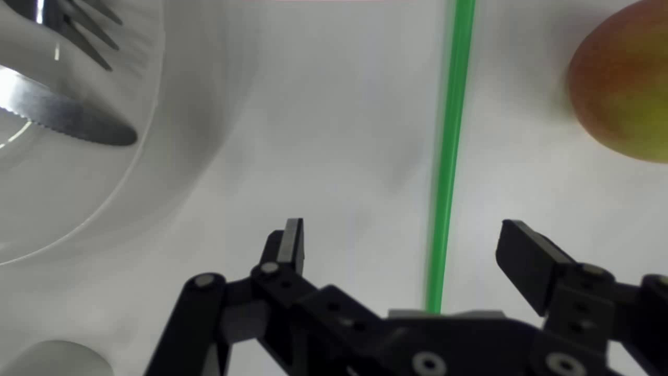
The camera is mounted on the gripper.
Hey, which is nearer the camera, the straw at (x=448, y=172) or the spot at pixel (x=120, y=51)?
spot at pixel (x=120, y=51)
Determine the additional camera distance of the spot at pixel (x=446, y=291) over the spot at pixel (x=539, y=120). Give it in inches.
1.5
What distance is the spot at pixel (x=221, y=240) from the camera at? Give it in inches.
7.9
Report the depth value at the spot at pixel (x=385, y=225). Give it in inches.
7.9
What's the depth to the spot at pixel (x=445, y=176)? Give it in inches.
7.5
